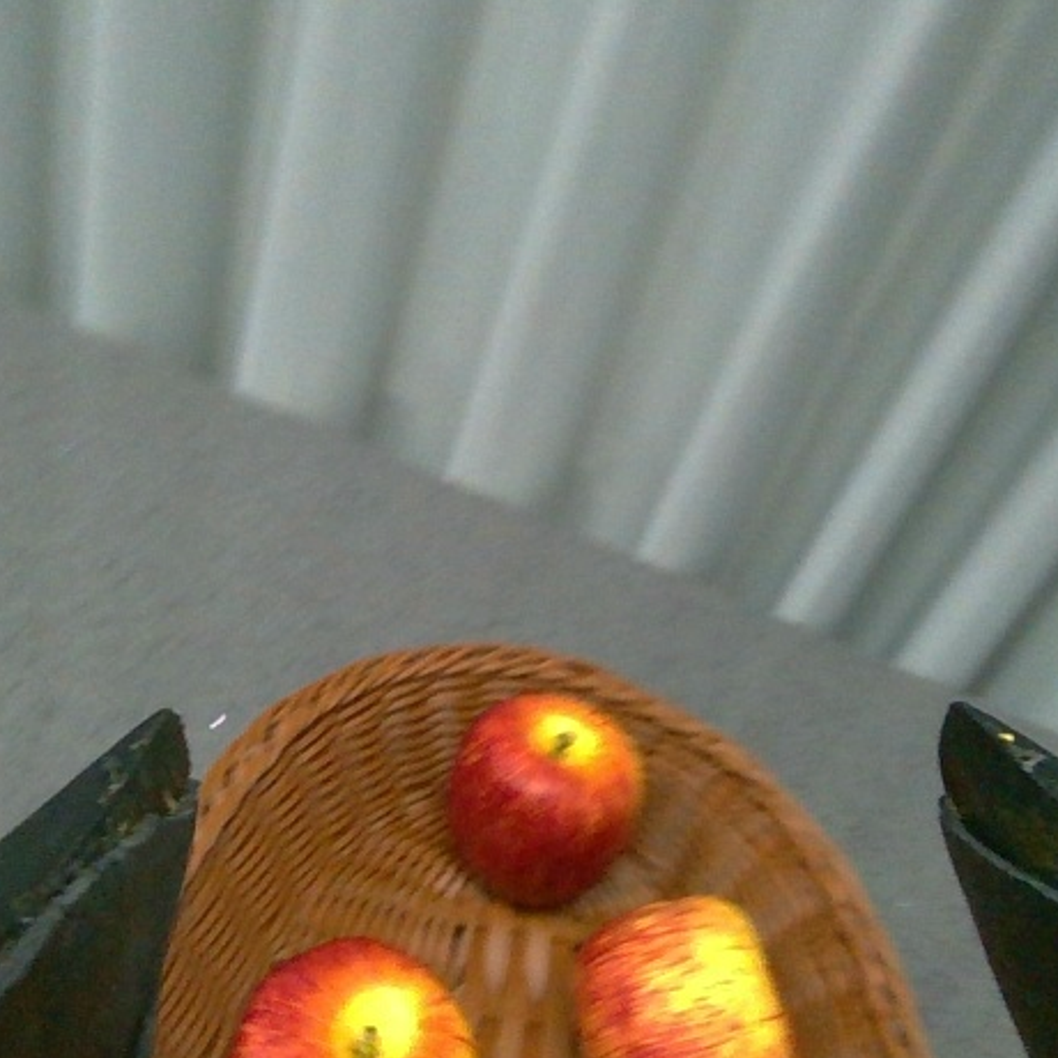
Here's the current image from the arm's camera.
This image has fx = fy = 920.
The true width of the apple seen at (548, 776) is 76 millimetres.
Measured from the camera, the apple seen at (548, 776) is 317 millimetres away.
